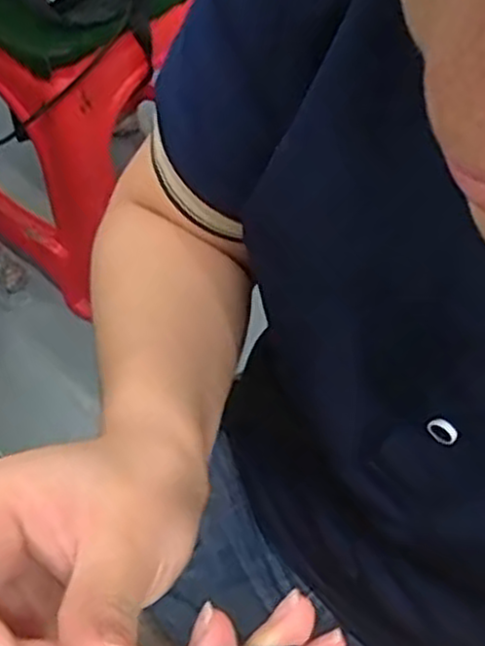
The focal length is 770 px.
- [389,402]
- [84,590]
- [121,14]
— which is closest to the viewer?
[84,590]

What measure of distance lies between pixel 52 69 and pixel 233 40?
703 mm

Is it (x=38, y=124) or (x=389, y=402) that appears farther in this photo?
(x=38, y=124)

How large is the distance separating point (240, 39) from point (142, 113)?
3.870 feet

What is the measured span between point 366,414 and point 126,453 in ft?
0.42

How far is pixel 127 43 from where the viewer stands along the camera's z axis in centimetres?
96.2

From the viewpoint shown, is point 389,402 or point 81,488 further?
point 389,402

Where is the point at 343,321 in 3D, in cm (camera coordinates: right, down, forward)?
(3.8, 0.0, 29.2)

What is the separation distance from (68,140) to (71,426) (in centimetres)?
50.7

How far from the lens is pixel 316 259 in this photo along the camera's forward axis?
28.9 centimetres

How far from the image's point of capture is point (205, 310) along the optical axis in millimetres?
333

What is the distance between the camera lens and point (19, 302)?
1.25 metres

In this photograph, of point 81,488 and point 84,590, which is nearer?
point 84,590

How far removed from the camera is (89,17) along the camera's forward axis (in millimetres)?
929

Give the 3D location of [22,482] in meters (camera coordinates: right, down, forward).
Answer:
(-0.058, 0.042, 0.195)

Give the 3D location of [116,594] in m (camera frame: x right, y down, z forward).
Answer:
(-0.031, 0.066, 0.178)

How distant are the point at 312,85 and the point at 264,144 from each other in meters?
0.03

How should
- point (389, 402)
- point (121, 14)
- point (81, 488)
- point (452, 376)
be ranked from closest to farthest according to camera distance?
1. point (81, 488)
2. point (452, 376)
3. point (389, 402)
4. point (121, 14)

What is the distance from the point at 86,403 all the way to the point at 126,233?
3.198ft

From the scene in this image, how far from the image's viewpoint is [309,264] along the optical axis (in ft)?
0.96

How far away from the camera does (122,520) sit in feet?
0.65

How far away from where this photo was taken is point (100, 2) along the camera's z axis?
0.93 m

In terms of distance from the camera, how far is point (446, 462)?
29.9 cm
